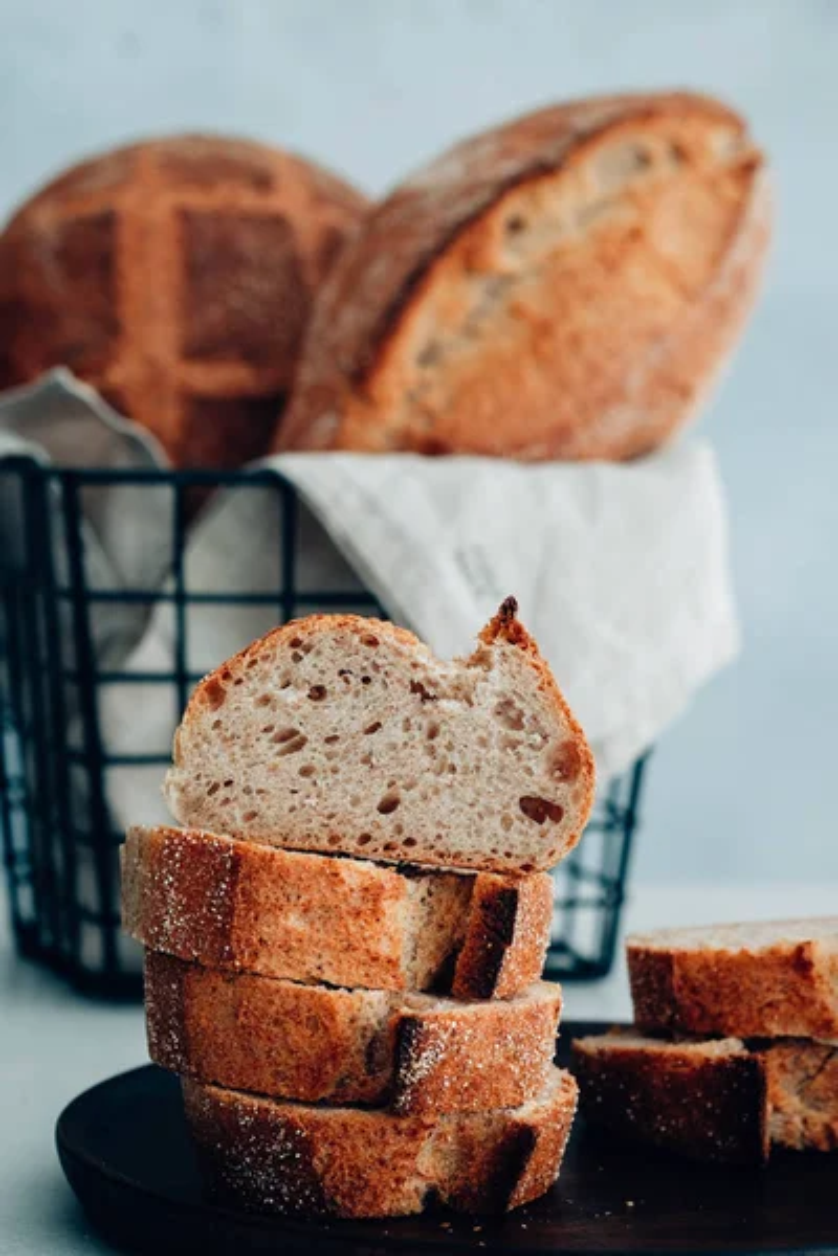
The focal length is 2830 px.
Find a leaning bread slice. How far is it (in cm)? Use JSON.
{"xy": [332, 915], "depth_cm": 74.9}
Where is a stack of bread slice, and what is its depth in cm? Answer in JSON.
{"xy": [363, 922], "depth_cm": 75.0}
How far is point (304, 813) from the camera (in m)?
0.770
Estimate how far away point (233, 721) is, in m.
0.780
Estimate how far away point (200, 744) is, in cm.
78.2
